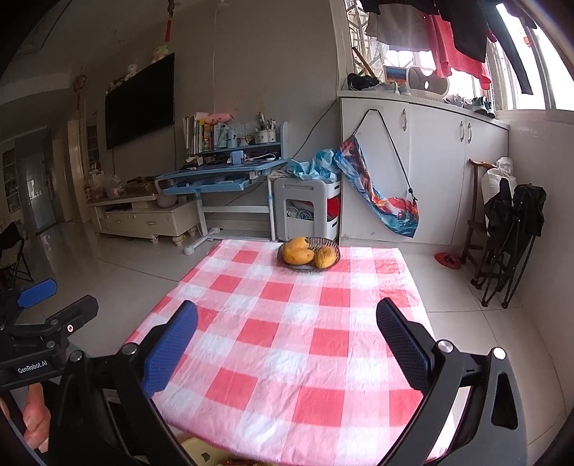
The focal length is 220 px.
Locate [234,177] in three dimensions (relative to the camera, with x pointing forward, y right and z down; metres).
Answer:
(1.141, -0.285, -0.342)

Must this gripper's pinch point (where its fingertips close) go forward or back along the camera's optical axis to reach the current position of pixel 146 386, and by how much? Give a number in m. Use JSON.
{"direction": "back", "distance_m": 0.076}

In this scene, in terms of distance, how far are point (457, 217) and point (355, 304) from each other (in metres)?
1.250

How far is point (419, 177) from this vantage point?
108.4 cm

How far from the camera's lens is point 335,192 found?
1247 mm

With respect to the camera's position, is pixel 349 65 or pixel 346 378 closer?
pixel 346 378

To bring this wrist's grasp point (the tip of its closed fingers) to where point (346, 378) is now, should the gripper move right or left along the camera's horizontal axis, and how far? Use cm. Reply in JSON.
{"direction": "right", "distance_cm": 7.6}

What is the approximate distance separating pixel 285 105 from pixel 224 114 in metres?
0.456

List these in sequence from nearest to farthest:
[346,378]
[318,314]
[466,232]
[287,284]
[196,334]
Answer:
[346,378], [196,334], [318,314], [287,284], [466,232]

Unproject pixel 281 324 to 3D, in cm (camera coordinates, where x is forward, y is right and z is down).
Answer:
(34.1, -0.9, 13.6)

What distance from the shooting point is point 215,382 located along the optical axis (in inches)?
9.36

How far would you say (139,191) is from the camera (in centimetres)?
156.3

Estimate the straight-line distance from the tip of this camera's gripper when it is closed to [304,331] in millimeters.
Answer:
224

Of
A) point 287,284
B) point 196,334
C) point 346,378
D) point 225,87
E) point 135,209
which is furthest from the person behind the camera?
point 135,209

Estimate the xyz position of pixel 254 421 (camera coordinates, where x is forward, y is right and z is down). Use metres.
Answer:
(0.189, -0.037, 0.207)

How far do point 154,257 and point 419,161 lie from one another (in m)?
1.910

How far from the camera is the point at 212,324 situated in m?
0.340

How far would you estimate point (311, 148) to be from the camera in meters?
1.406

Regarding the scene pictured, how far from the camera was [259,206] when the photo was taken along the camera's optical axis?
1465 mm

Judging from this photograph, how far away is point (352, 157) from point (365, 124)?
0.212m

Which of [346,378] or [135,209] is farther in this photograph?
[135,209]

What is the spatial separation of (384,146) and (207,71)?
4.741 ft

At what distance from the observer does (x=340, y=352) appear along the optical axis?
28.0 cm

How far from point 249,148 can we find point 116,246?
62.13 inches

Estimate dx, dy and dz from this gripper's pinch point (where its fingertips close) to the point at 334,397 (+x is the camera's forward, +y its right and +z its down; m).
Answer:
(0.085, 0.057, 0.154)

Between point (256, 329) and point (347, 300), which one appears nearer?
point (256, 329)

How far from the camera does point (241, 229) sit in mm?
1792
